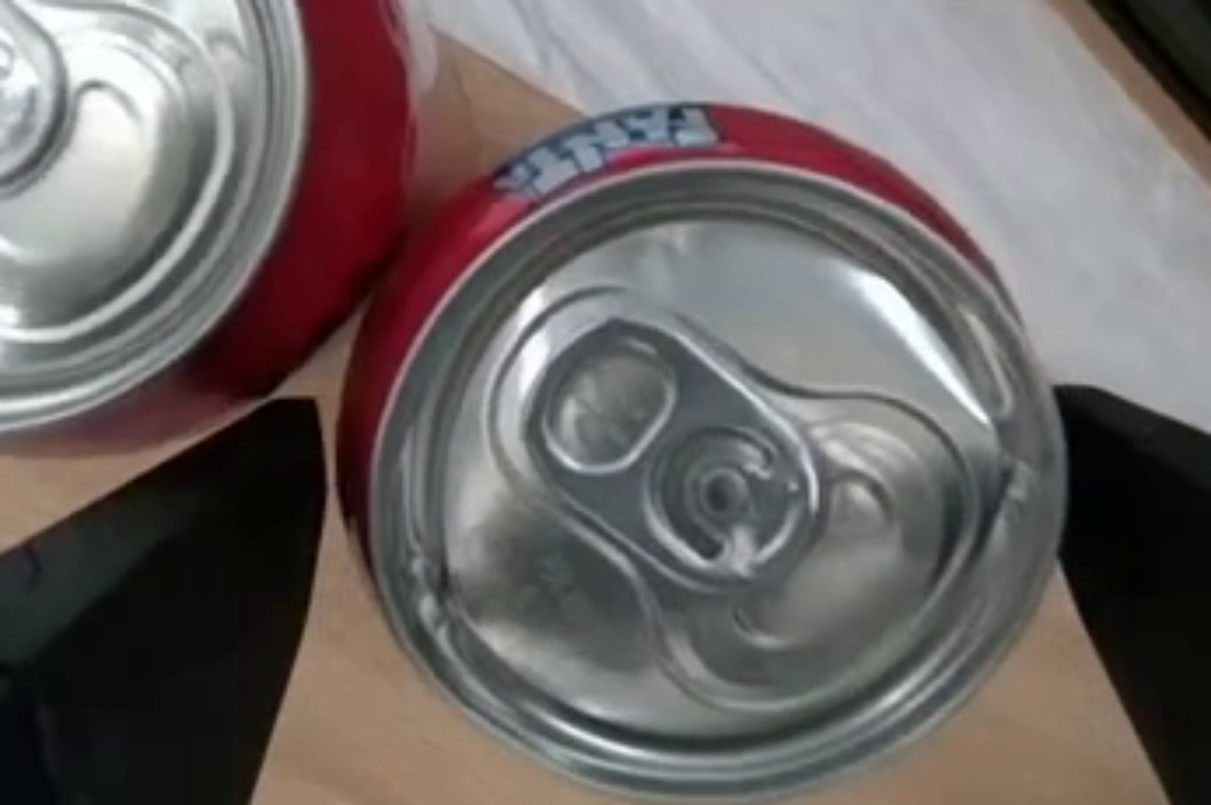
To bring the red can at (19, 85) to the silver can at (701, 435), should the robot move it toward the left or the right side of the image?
right
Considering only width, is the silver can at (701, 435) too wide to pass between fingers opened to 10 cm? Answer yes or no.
no
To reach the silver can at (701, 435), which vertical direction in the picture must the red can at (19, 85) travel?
down
